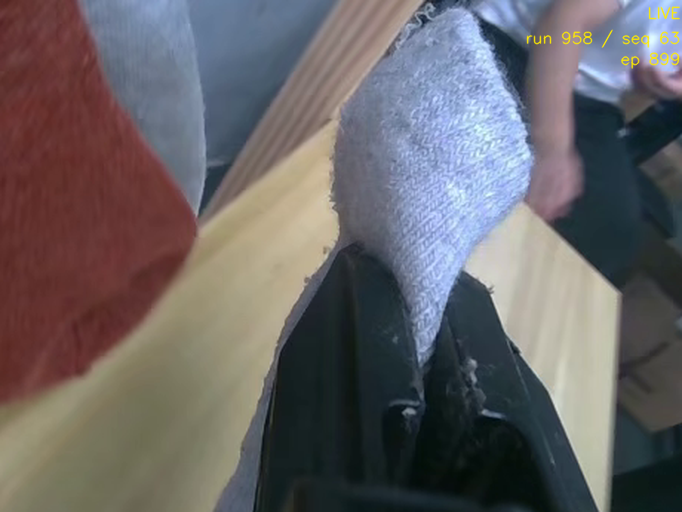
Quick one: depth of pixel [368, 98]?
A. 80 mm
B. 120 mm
A
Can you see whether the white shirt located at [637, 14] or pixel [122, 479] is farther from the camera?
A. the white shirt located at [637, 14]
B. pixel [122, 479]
A
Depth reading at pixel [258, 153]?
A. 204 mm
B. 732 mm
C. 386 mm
B
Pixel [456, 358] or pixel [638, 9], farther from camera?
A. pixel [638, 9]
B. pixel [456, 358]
A
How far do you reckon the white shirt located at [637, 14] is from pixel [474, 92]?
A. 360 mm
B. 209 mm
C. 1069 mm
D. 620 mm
C
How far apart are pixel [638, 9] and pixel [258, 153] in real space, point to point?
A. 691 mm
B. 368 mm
A
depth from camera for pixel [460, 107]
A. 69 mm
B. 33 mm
A
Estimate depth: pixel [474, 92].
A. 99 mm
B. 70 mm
B
